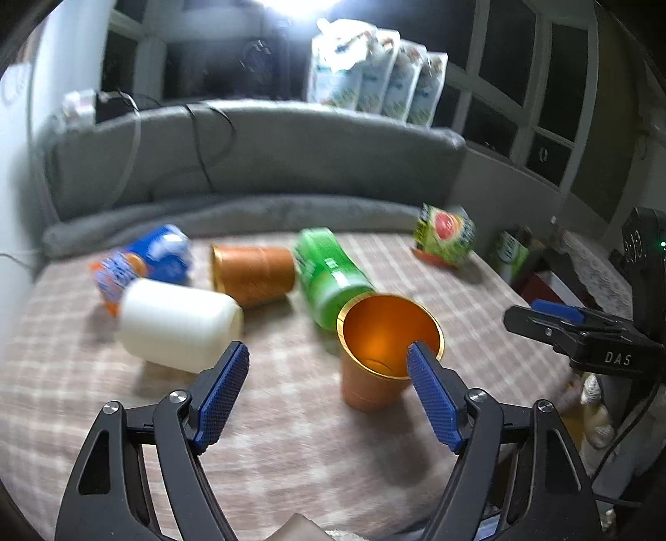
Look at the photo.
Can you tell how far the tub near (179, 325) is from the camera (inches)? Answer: Somewhere near 6.4 inches.
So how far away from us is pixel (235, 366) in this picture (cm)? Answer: 9.8 centimetres.
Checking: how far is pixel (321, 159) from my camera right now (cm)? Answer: It's about 39.2 centimetres away.
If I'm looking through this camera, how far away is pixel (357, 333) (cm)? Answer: About 19.8 centimetres.
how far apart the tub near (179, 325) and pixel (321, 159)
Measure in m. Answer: 0.338 metres
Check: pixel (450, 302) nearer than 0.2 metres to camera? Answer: No
